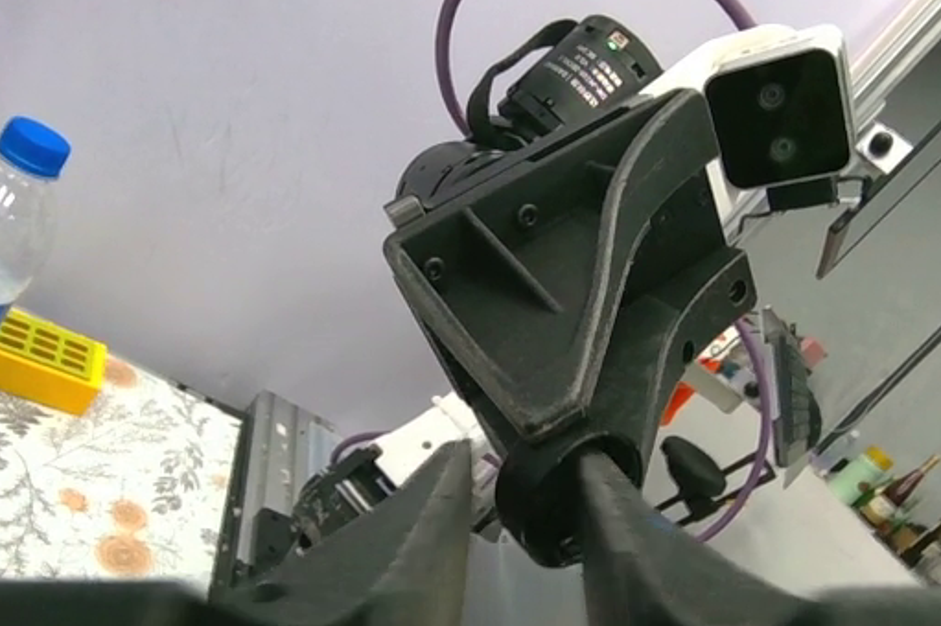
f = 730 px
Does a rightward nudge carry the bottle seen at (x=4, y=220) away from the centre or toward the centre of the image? toward the centre
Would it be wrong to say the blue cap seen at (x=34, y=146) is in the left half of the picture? no
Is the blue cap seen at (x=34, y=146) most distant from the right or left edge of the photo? right
